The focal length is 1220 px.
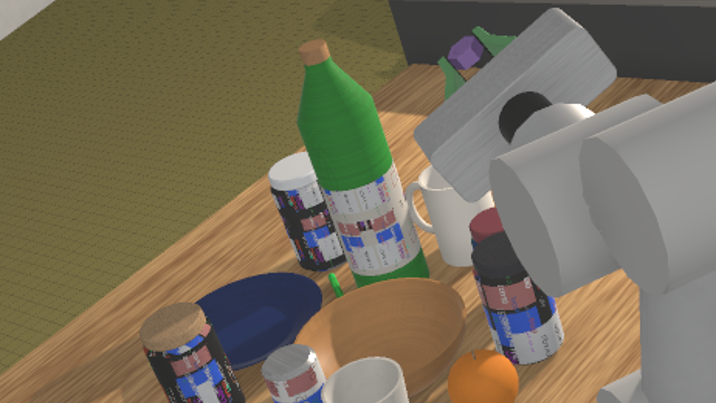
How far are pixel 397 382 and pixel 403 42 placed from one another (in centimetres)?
97.7

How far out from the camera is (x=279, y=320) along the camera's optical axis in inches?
57.28

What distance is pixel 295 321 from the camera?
143.9 cm

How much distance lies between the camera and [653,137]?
650 mm

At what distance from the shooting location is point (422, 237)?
1.53 meters

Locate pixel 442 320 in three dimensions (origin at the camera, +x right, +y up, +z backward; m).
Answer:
(0.091, -0.128, -1.316)

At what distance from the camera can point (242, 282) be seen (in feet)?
4.99

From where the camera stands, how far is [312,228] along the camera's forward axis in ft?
4.90

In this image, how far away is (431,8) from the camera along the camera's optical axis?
1.93 meters

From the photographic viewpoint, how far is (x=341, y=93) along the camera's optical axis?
131.8cm

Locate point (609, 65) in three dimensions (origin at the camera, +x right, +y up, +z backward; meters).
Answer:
(0.187, 0.101, -0.902)

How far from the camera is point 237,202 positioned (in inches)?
69.92

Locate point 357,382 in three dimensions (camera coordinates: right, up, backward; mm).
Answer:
(-1, -172, -1159)

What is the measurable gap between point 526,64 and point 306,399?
40.6 cm
